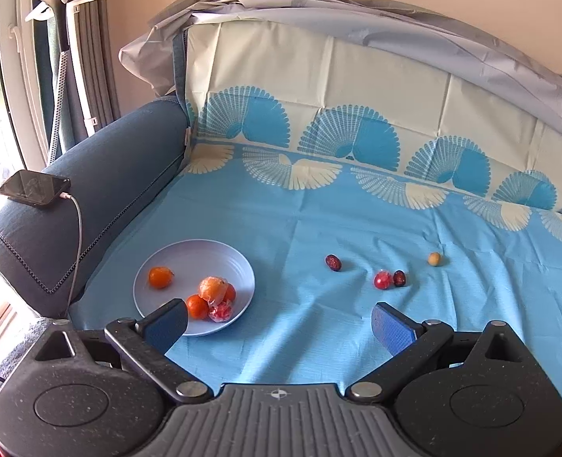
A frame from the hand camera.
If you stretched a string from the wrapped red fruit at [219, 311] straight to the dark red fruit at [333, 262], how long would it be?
20.8 cm
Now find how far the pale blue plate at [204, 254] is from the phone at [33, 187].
33.4 cm
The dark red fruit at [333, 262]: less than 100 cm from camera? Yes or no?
yes
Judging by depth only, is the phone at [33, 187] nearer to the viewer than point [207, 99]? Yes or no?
yes
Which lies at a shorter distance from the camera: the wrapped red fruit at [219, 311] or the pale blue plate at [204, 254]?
the wrapped red fruit
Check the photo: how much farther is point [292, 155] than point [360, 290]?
29.8 cm
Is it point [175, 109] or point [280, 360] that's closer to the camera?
point [280, 360]
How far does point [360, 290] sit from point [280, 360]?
18.0 cm
